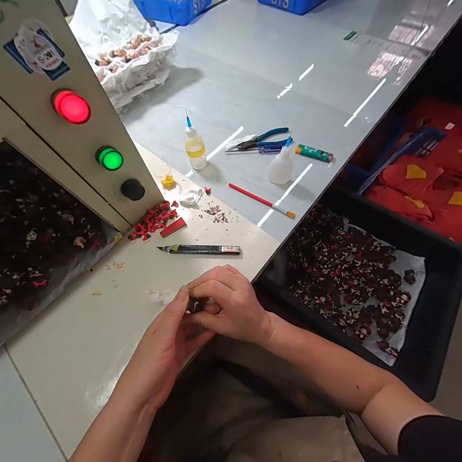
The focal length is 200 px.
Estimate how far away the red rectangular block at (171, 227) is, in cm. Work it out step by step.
Edges: (160, 235), (184, 221)
Actual size across the view: about 5.3 cm
Size in the image = sqrt((184 - 160)^2 + (235 - 221)^2) = 28 px
Distance = focal length * actual size / size in the image = 200 * 5.3 / 28 = 37.9 cm
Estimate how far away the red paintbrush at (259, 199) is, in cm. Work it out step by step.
Edges: (228, 184), (295, 217)
Actual size across the view: about 14.8 cm
Size in the image = sqrt((295 - 228)^2 + (217 - 184)^2) = 75 px
Distance = focal length * actual size / size in the image = 200 * 14.8 / 75 = 39.5 cm
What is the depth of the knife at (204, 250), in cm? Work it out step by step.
Edges: (158, 249), (241, 250)
Actual size across the view: about 14.4 cm
Size in the image = sqrt((241 - 158)^2 + (250 - 249)^2) = 83 px
Distance = focal length * actual size / size in the image = 200 * 14.4 / 83 = 34.7 cm
